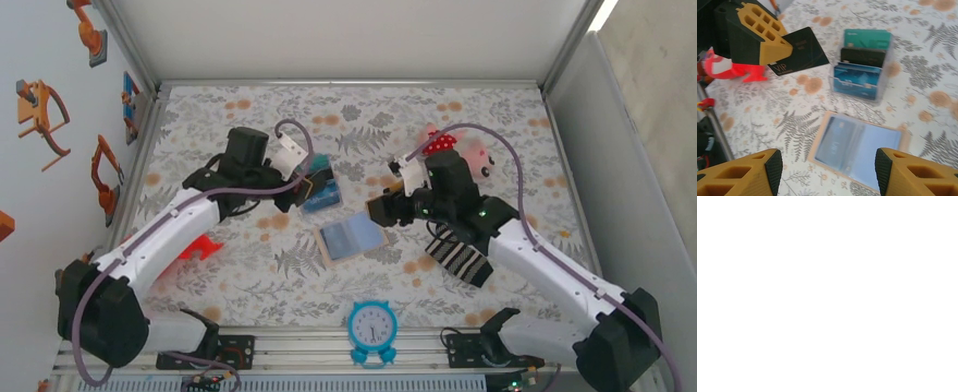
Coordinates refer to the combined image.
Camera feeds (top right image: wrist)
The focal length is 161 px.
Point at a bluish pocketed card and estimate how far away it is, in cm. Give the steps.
Location: (837, 141)
Endpoints: (827, 165), (844, 119)
Span in the image = √((844 - 827)² + (165 - 119)²) = 49 px
Physical span ≈ 8.8 cm
Distance = focal length × physical span / span in the image = 161 × 8.8 / 49 = 28.9 cm
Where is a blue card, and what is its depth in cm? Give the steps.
Location: (856, 79)
Endpoints: (833, 79), (876, 86)
Span in the image = √((876 - 833)² + (86 - 79)²) = 44 px
Physical span ≈ 8.5 cm
Distance = focal length × physical span / span in the image = 161 × 8.5 / 44 = 31.1 cm
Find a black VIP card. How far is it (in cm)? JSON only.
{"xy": [801, 50], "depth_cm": 19.3}
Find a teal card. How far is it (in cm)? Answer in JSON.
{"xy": [867, 38], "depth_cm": 30.6}
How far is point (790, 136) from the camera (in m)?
0.348
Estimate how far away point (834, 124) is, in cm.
31.1
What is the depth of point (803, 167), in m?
0.307
